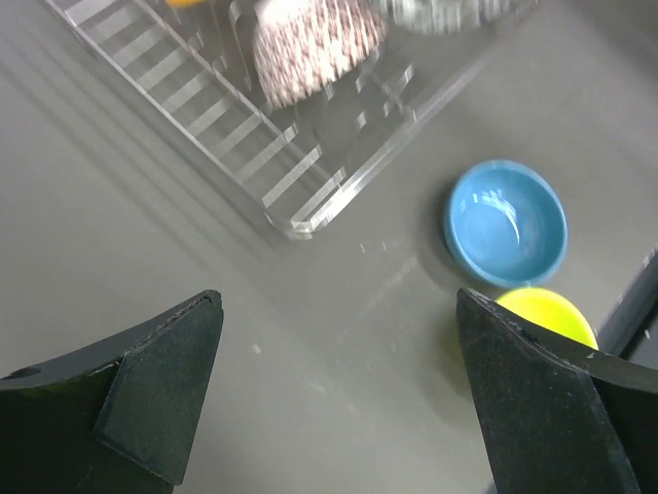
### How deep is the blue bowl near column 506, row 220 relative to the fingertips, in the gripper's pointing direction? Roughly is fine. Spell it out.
Twenty centimetres

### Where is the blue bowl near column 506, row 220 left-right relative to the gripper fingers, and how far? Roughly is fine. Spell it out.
Right by seventeen centimetres

